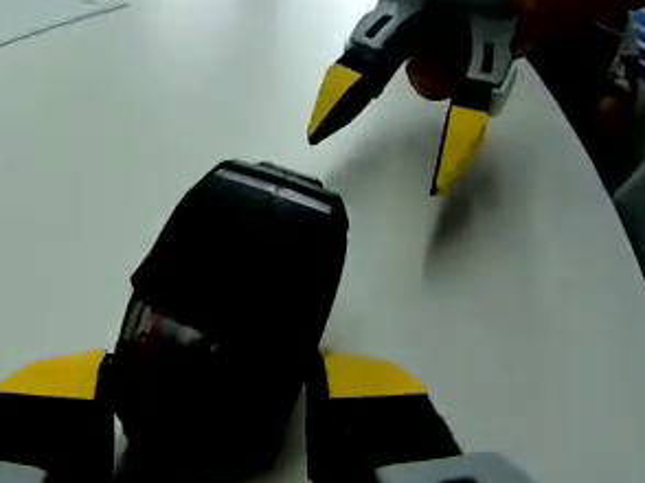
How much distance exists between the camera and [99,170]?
0.740ft

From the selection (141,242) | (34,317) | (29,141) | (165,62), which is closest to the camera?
(34,317)

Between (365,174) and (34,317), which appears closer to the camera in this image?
(34,317)

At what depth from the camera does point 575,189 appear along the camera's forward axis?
37.6cm

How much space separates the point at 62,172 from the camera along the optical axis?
21.5cm

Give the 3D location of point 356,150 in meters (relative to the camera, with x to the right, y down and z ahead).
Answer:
(0.024, -0.063, 0.319)

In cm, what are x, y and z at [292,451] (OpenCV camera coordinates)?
(-0.7, 7.3, 14.9)

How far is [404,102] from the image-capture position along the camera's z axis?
0.419m

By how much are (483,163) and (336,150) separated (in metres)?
0.135

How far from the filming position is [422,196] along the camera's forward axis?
295 mm

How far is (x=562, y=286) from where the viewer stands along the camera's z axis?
0.262 meters

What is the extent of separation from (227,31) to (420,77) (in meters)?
0.252

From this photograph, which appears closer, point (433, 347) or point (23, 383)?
point (23, 383)

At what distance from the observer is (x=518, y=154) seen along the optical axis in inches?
15.64

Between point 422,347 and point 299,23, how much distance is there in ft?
1.598

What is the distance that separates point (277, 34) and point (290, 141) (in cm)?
25.5

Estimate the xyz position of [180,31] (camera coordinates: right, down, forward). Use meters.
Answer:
(-0.142, -0.214, 0.422)

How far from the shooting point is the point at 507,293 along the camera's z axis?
24.5cm

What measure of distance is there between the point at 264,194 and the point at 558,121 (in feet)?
1.802

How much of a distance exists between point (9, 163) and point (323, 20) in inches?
19.94

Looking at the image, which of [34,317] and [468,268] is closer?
[34,317]

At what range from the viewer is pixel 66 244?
0.182 metres

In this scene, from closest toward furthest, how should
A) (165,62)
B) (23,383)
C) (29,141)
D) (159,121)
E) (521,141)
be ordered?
1. (23,383)
2. (29,141)
3. (159,121)
4. (165,62)
5. (521,141)
